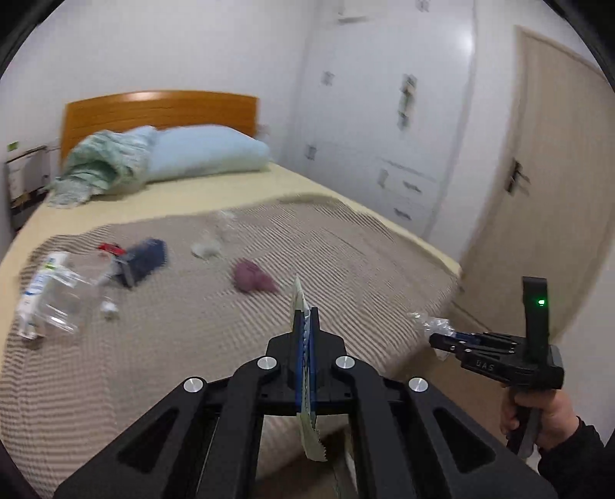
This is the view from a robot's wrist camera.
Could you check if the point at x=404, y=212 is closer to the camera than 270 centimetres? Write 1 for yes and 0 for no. 1
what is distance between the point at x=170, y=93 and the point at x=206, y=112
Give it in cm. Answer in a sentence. The 3D distance between the point at x=170, y=93 and the point at x=206, y=112 comes to 36.6 centimetres.
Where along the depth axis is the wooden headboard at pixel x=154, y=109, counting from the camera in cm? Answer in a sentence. The depth of the wooden headboard at pixel x=154, y=109 is 124.4 centimetres.
